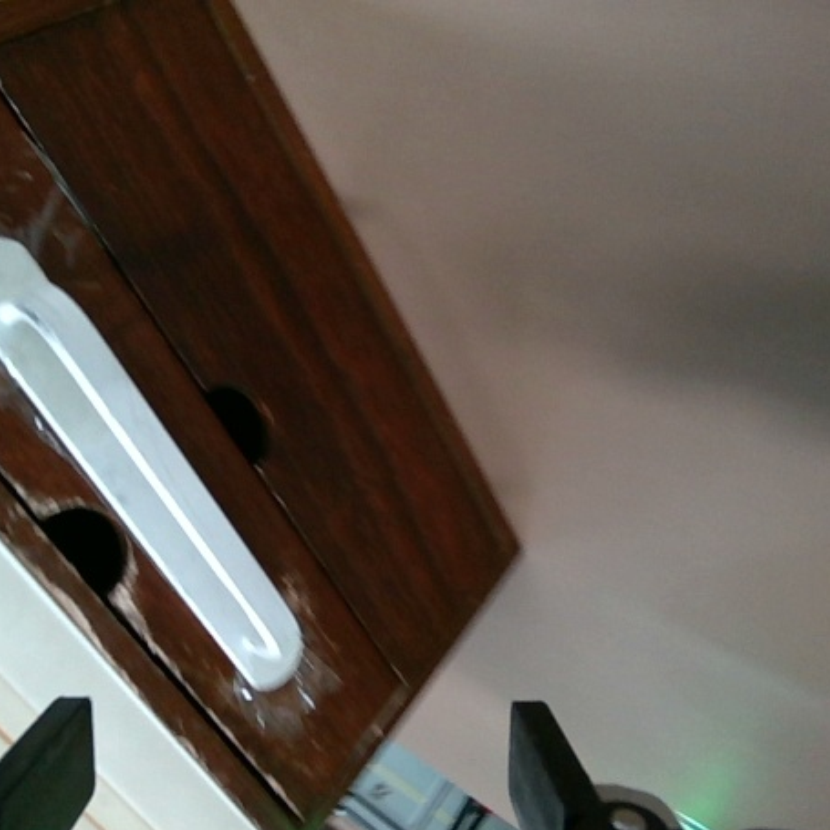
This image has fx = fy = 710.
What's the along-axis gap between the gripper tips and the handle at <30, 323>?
9.6 cm forward.
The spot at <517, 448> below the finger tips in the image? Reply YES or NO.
NO.
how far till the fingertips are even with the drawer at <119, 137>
The drawer at <119, 137>: 14.4 cm.
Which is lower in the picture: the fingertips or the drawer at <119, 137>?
In the picture, the fingertips appear lower than the drawer at <119, 137>.
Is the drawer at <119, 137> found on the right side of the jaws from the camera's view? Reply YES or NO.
NO
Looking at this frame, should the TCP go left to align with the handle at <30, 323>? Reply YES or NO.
YES
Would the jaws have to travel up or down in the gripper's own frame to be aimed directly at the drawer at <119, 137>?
Move up.
